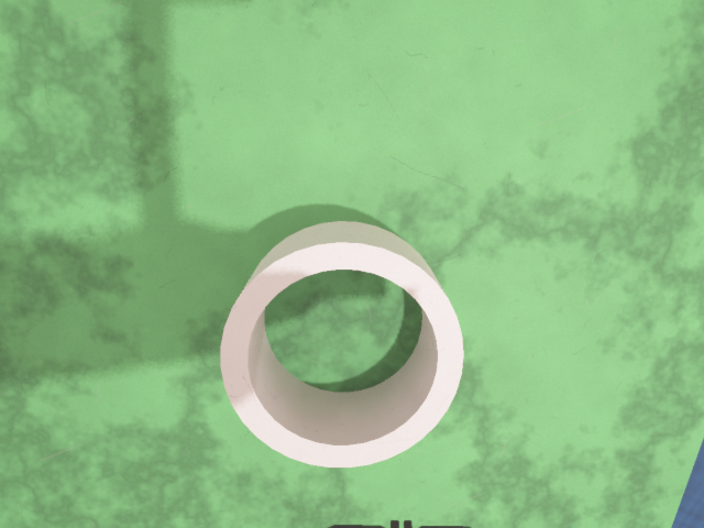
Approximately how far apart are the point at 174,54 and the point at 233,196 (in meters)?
0.063

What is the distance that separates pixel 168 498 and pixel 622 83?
299 mm

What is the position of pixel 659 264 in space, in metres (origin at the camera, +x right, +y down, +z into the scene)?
(0.152, 0.000, 0.269)

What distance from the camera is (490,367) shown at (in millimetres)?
281

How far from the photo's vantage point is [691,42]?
24.4cm

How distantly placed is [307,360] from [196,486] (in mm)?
89

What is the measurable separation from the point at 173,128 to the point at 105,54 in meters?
0.039

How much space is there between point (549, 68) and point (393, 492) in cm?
22.4

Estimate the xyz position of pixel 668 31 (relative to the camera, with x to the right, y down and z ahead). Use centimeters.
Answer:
(14.1, -10.4, 24.3)

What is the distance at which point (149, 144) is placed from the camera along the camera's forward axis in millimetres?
253

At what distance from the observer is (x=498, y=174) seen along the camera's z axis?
257 mm

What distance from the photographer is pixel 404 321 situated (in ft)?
0.900

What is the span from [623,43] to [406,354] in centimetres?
17.5

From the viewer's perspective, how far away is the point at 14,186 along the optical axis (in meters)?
0.257

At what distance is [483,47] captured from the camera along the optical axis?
0.800 ft

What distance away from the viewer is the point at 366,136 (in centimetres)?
25.3

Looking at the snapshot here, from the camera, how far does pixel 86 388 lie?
28.0 centimetres

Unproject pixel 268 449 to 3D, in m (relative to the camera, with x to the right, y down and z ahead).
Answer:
(-0.042, 0.094, 0.290)
